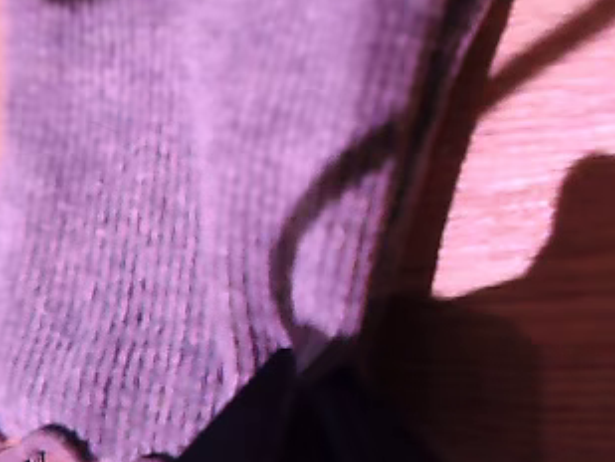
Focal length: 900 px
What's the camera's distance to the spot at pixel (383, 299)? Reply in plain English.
About 0.129 m.

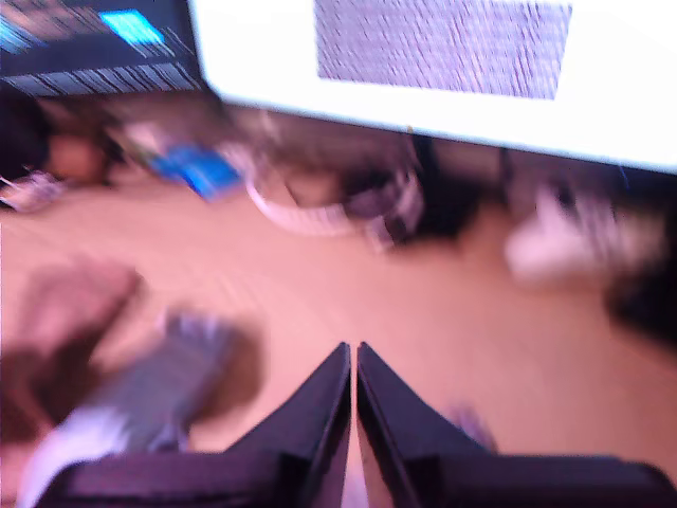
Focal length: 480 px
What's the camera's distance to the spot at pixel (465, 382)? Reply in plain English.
About 0.395 m.

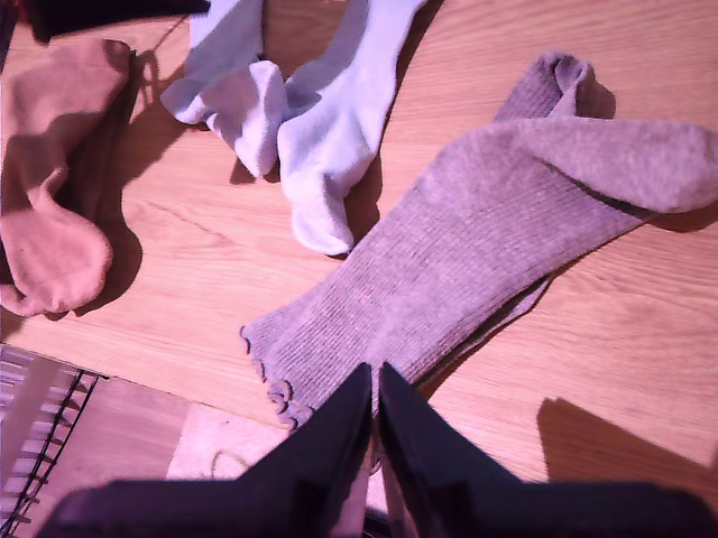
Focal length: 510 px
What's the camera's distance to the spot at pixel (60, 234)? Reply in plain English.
About 0.329 m.

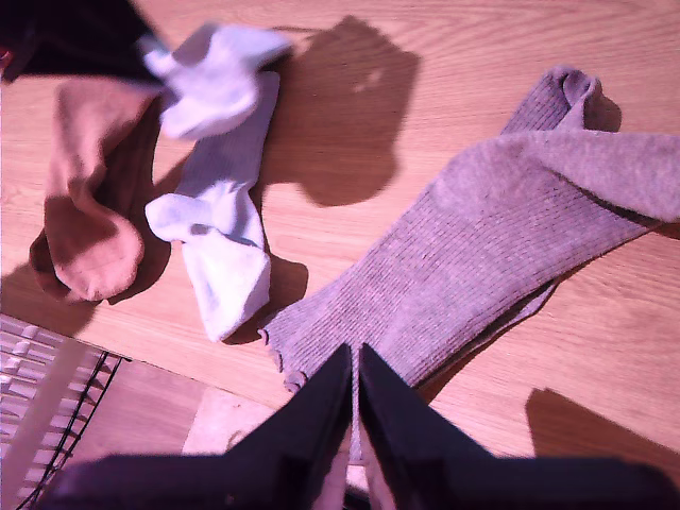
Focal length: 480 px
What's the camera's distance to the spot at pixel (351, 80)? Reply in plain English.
About 0.358 m.

